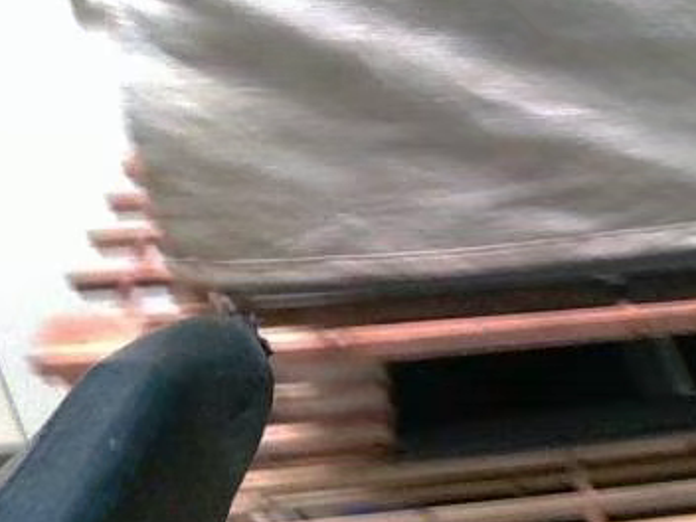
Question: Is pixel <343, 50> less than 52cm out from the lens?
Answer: Yep.

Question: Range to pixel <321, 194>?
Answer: 35.5cm.

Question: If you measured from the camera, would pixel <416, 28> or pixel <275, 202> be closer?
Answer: Pixel <416, 28>.

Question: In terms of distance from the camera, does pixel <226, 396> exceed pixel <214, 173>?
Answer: Nope.

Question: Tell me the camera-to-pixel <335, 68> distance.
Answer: 32.2cm.

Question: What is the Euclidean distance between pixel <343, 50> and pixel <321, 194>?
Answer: 6.6cm.

